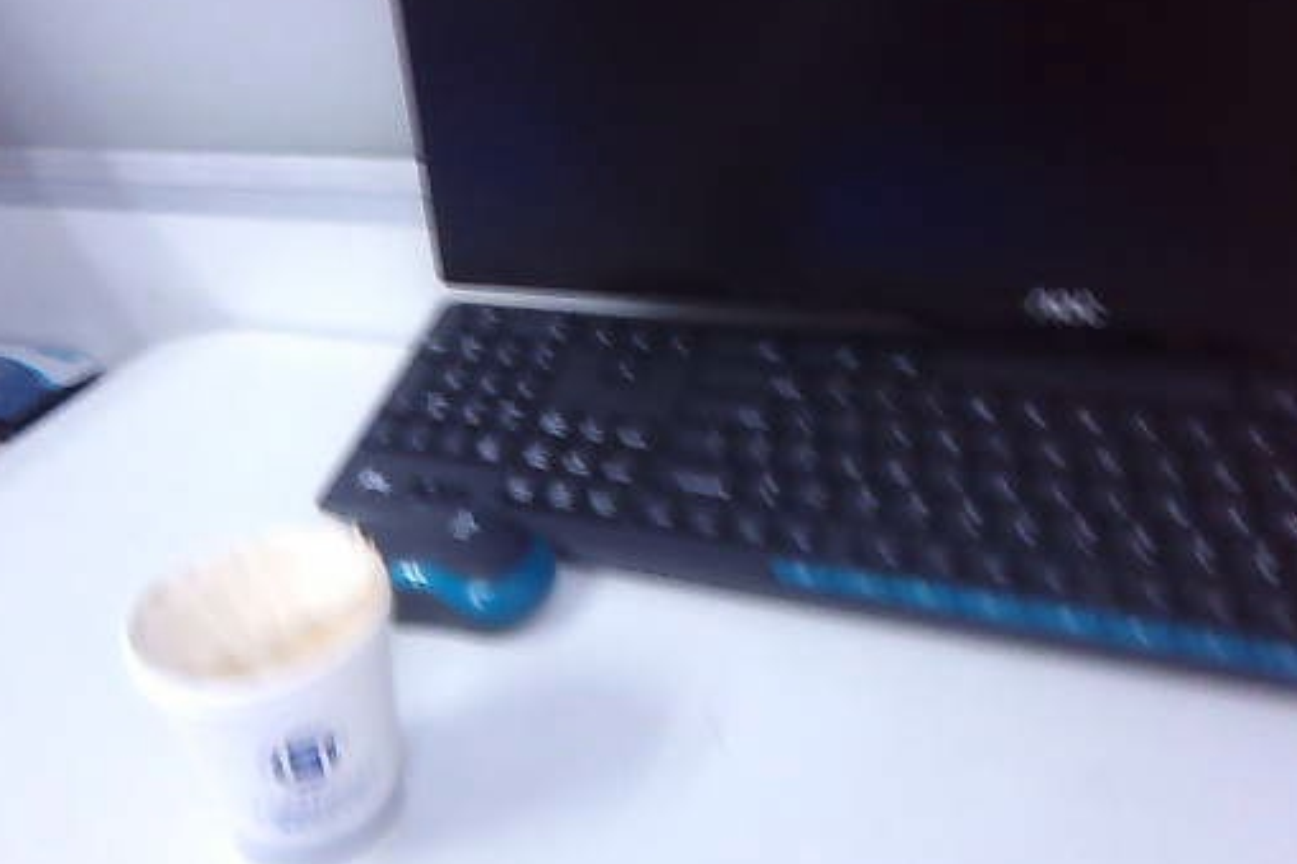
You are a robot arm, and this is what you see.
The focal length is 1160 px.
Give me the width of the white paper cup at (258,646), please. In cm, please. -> 5.8
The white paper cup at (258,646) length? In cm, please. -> 9.5
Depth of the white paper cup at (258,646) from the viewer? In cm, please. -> 33.4
